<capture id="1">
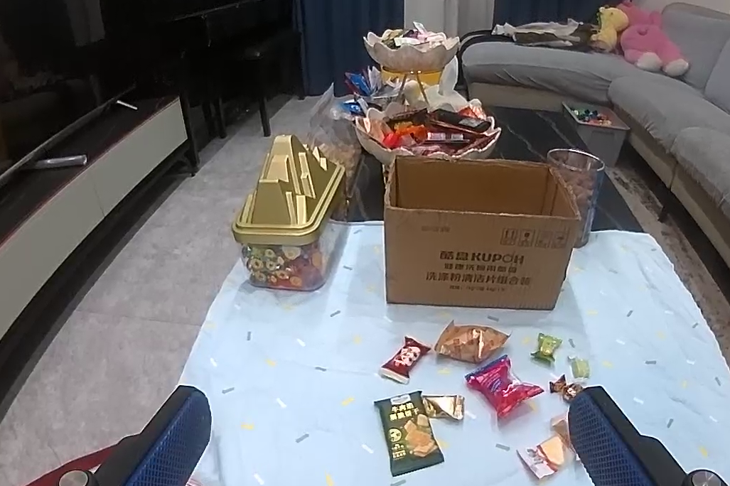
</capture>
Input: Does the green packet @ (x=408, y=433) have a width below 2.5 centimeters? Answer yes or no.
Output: No
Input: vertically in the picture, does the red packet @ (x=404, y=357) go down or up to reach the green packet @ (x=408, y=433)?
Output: Down
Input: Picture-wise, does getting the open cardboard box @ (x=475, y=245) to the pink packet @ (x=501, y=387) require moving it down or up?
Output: Down
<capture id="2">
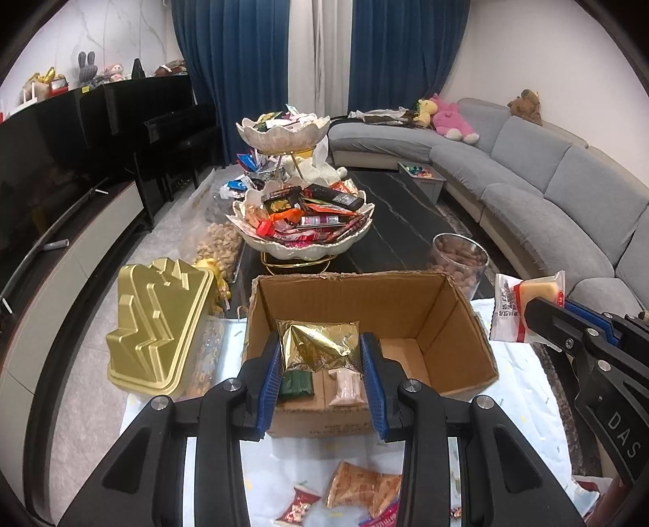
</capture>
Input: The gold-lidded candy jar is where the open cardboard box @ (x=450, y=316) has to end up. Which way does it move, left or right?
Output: Left
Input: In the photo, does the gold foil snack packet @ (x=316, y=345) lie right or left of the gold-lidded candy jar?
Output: Right
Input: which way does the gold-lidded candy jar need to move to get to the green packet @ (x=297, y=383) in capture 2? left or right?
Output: Right
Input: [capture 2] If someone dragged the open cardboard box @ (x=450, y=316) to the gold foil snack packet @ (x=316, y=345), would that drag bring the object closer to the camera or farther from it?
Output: Closer
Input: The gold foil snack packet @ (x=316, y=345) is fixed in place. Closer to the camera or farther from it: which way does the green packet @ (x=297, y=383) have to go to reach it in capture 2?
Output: Closer
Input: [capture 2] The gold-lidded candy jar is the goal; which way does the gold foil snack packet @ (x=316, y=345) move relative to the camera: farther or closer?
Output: Farther
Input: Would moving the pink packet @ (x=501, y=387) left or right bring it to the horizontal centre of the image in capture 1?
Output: Left
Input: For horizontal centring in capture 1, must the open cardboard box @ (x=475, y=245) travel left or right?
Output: Left
